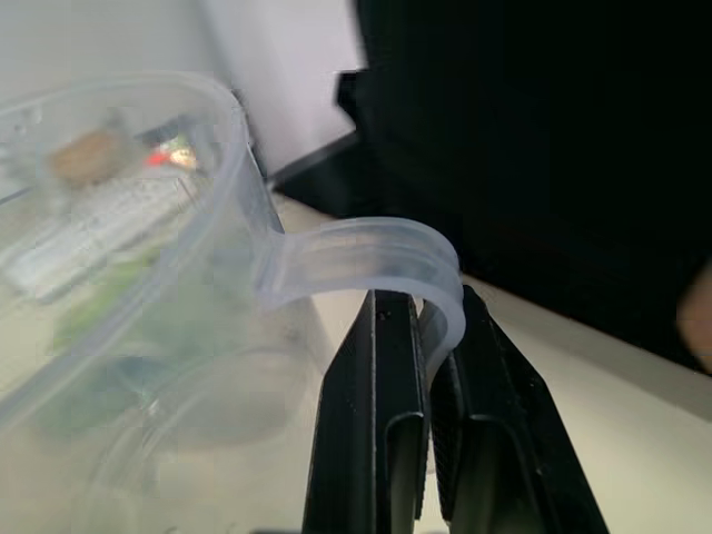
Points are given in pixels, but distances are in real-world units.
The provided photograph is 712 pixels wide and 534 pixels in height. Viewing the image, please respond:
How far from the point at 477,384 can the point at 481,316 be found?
0.01 meters

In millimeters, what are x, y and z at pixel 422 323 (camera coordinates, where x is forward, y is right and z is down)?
(72, 12, 9)

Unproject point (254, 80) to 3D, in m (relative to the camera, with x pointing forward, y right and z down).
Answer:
(0.848, -0.191, -0.365)

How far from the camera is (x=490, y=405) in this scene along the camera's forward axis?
6.0 centimetres

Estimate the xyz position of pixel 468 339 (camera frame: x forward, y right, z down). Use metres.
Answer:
(0.068, 0.018, 0.011)

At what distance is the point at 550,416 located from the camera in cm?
6.2

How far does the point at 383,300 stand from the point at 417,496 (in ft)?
0.10

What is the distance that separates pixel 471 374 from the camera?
0.210ft

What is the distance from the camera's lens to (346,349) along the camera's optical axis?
0.225 feet

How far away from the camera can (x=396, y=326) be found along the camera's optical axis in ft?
0.23

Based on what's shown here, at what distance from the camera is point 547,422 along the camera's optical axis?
61 millimetres

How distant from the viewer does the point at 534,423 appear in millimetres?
60

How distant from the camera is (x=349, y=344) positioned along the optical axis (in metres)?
0.07

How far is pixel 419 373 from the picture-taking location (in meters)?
0.06
